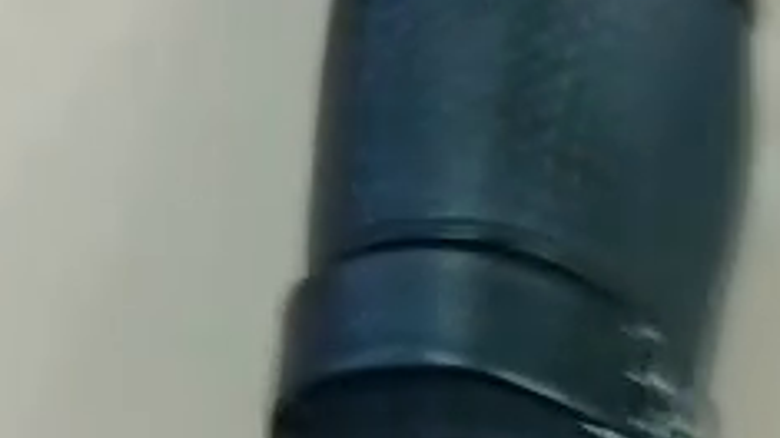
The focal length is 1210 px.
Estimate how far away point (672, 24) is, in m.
0.214
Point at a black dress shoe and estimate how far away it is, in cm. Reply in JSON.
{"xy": [529, 157], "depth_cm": 20.3}
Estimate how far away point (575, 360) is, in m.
0.192
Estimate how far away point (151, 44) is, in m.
0.275
